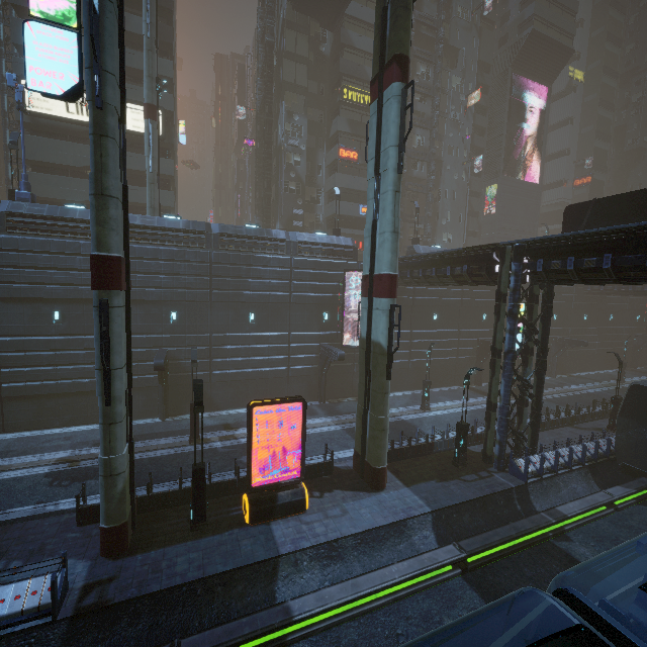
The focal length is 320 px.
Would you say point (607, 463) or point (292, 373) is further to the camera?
point (292, 373)

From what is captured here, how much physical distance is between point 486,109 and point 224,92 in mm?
51381

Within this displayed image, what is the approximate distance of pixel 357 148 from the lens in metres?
37.3

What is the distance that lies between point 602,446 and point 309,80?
43.6 meters

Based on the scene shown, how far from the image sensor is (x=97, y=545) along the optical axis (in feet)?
38.0

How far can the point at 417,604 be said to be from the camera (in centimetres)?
1096

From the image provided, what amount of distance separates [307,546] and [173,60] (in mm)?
43292

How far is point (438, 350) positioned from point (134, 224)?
91.3 feet

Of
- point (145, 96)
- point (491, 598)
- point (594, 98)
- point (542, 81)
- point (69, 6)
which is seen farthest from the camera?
point (594, 98)

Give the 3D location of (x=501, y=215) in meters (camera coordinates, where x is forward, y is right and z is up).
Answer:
(48.72, 26.87, 16.21)

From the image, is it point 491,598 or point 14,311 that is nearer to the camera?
point 491,598

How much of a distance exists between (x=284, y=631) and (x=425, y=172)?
48250mm

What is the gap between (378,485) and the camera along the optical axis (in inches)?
599

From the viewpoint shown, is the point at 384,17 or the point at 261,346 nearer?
the point at 384,17

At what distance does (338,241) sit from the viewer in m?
27.6

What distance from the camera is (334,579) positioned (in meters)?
11.5

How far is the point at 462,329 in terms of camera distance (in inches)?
1328

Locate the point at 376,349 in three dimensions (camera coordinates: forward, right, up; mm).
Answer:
(14891, 2443, -1187)

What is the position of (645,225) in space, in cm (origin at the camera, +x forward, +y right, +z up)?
(1178, 1173, 355)

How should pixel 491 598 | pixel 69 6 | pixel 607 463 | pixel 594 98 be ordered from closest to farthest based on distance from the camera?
pixel 69 6 < pixel 491 598 < pixel 607 463 < pixel 594 98

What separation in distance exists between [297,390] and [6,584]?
1921 centimetres

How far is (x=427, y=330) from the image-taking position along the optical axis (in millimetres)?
31656

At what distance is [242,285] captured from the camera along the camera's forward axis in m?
24.2
